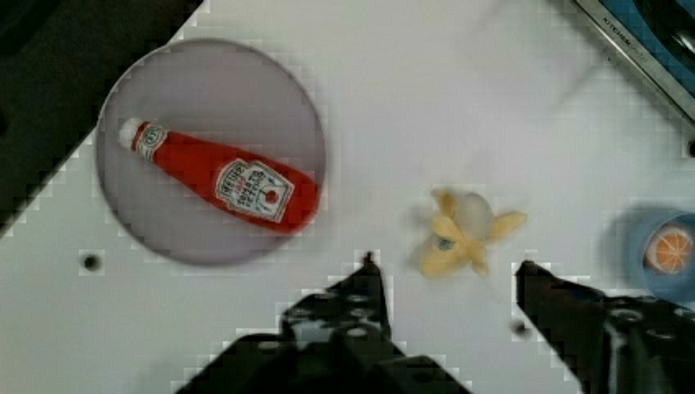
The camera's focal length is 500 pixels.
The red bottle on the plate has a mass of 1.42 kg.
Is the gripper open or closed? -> It is open.
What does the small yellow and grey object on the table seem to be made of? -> It seems to be made of soft, plush-like fabric.
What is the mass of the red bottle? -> The red bottle has a mass of 1.42 kg.
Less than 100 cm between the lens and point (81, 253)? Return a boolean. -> True
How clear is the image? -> The image is rather soft and low in resolution, with blocky compression marks.
